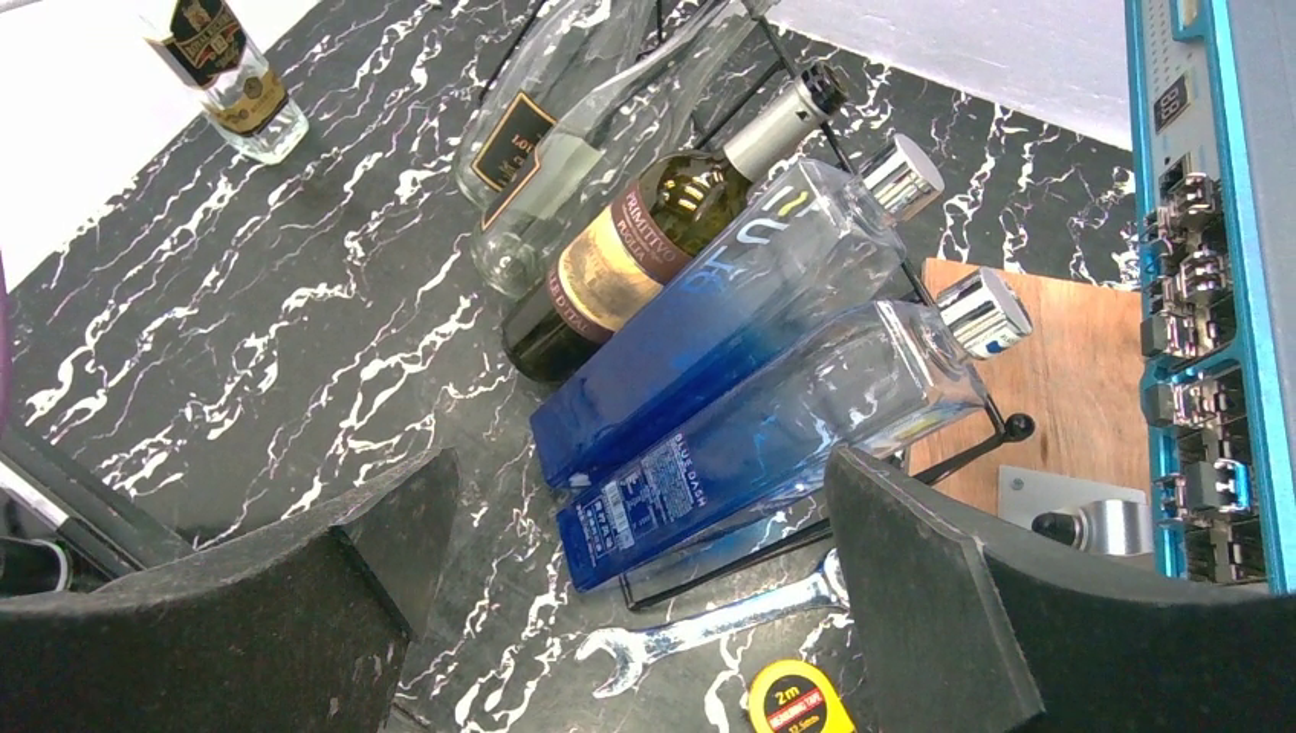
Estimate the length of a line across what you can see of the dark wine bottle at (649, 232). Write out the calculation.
True size: about 28.7 cm
Edges: (514, 363), (823, 65)
Size in pixels = sqrt((823 - 514)^2 + (363 - 65)^2) = 429 px
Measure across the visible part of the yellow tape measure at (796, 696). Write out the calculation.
True size: about 5.6 cm
Edges: (749, 696), (838, 696)
Size in pixels = 838 - 749 = 89 px
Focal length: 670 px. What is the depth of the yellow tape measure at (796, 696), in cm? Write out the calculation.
Distance = focal length * true size / size in pixels = 670 * 5.6 / 89 = 42.2 cm
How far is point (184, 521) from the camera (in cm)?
50.9
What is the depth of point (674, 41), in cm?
42.2
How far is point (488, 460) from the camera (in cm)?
51.5
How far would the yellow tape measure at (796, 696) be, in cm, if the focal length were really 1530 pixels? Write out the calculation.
Distance = focal length * true size / size in pixels = 1530 * 5.6 / 89 = 96.3 cm
